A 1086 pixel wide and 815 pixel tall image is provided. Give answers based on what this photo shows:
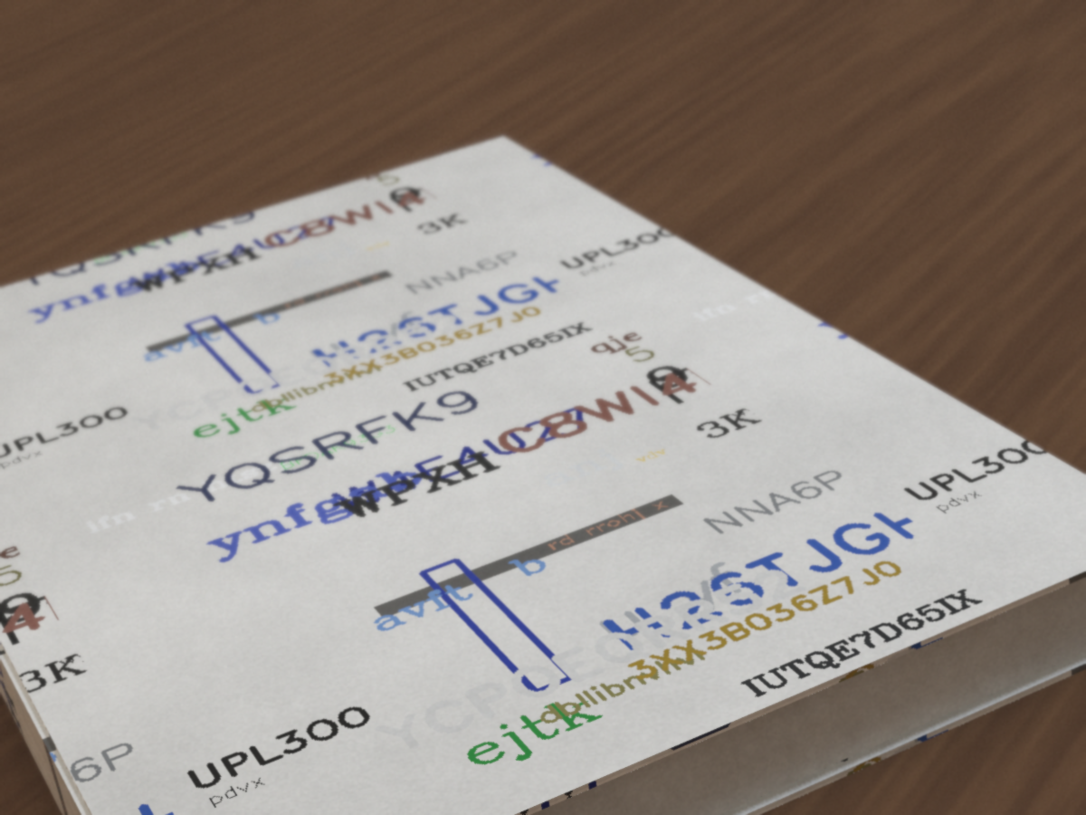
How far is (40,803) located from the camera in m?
0.298

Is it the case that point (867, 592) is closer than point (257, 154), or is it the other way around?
point (867, 592)

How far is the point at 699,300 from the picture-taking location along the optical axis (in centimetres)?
37.9

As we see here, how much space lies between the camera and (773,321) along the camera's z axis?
1.203 ft

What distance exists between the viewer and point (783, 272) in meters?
0.423

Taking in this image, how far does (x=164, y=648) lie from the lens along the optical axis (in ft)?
0.982

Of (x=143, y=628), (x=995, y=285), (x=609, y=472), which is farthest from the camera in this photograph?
(x=995, y=285)

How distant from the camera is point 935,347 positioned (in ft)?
1.264

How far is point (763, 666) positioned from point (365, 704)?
5.3 cm

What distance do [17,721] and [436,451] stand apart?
0.078 m

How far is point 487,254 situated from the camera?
41.0 cm

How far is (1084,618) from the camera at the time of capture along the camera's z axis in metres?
0.292

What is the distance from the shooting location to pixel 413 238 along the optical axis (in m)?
0.423

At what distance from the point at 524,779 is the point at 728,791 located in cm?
2.9

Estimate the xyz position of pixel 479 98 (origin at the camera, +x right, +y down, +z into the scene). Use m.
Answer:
(-0.016, -0.079, 0.544)

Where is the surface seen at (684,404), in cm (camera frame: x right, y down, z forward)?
(2.3, -0.1, 34.4)

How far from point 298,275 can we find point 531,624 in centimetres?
14.2

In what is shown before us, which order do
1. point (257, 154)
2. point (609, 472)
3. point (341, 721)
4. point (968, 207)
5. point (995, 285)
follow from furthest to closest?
point (257, 154), point (968, 207), point (995, 285), point (609, 472), point (341, 721)

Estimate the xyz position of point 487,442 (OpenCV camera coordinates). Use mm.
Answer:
(-9, 6, 342)

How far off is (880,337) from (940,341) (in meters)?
0.011

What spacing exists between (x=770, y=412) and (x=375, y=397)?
69 mm
